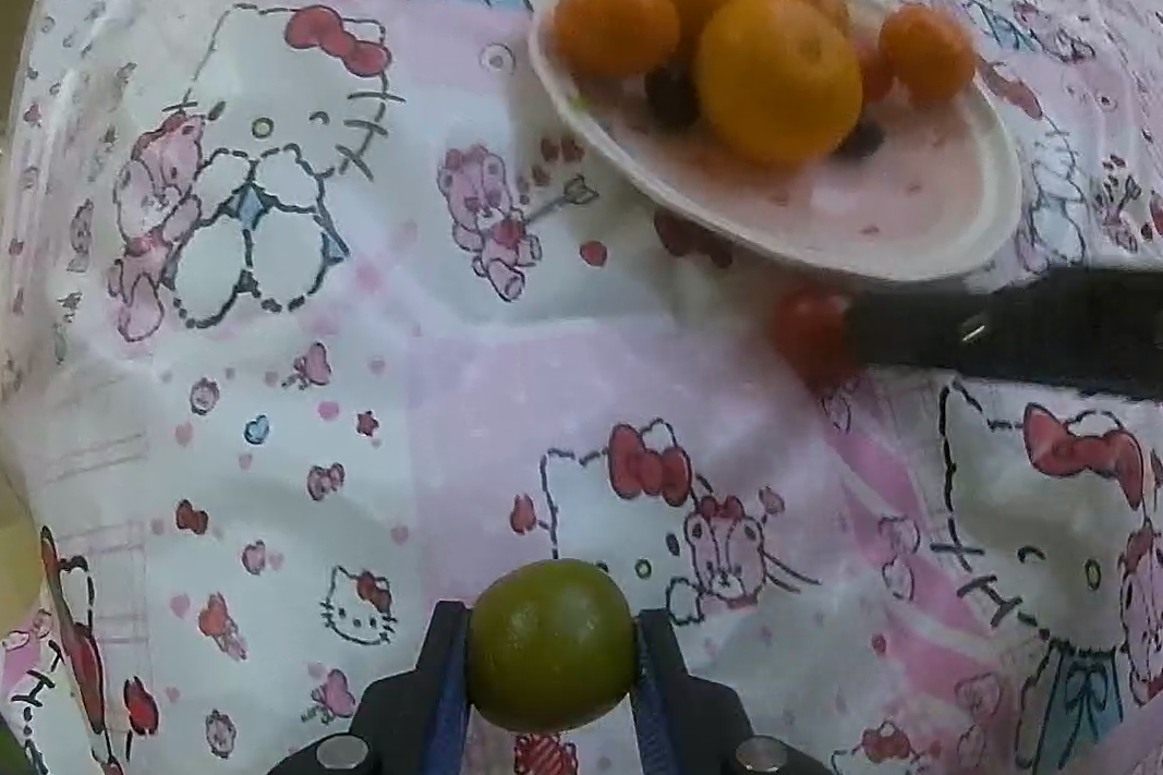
Q1. gripper aperture needed for the green fruit at x=553, y=630?
A. 3 cm B. 5 cm
A1. A. 3 cm

Q2. closest to cam between the green fruit at x=553, y=630 and the small red tomato at x=807, y=329?
A. the green fruit B. the small red tomato
A2. A. the green fruit

